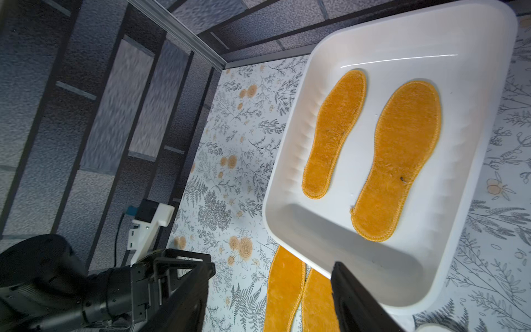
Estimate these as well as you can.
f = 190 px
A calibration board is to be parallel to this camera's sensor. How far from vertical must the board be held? About 49°
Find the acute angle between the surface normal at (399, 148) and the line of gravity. About 3°
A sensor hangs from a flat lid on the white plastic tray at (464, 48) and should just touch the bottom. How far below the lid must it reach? About 7.0 cm
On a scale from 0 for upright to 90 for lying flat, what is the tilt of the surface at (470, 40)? About 1°
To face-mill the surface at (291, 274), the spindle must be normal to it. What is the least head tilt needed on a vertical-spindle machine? About 3°
